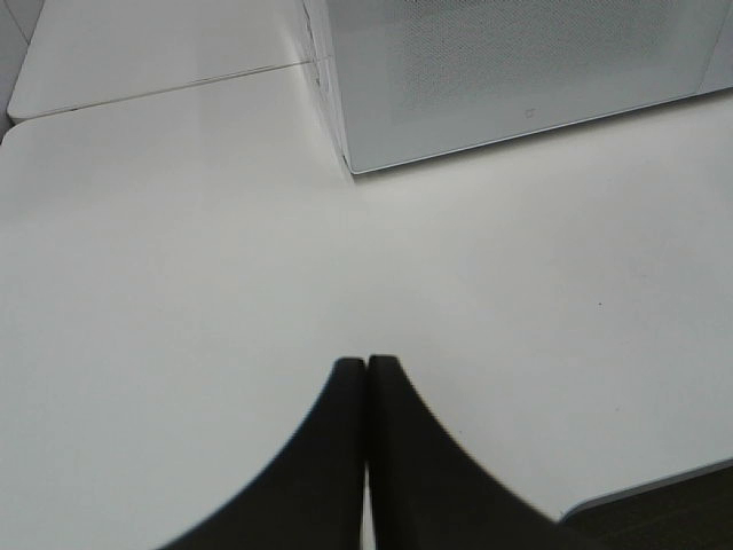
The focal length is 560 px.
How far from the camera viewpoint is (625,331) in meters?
0.408

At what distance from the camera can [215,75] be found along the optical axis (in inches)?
29.19

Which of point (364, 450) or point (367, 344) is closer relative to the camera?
point (364, 450)

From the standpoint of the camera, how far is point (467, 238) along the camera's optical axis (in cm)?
48.7

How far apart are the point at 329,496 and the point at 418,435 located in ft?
0.067

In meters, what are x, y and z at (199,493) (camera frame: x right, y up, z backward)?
(-0.105, -0.155, -0.364)

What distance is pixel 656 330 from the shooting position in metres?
0.407

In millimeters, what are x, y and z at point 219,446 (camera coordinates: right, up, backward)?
(-98, -133, -385)

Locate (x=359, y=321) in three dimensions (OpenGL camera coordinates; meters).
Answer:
(-0.004, -0.056, -0.442)

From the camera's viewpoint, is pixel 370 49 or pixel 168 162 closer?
pixel 370 49

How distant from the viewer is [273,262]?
496mm

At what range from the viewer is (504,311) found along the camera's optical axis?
43.3cm

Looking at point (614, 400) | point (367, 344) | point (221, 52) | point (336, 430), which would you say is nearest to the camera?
point (336, 430)

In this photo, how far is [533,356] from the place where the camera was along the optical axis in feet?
1.324

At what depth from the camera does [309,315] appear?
17.76 inches

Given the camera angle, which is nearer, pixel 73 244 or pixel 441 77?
pixel 441 77

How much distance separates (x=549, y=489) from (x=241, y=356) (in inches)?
9.15

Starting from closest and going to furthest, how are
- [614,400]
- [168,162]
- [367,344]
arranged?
[614,400] → [367,344] → [168,162]

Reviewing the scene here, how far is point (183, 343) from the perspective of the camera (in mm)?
447

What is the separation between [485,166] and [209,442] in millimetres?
348

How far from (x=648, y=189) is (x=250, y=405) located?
38.3 centimetres

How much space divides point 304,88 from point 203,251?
273mm

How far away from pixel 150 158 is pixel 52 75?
29.8 centimetres
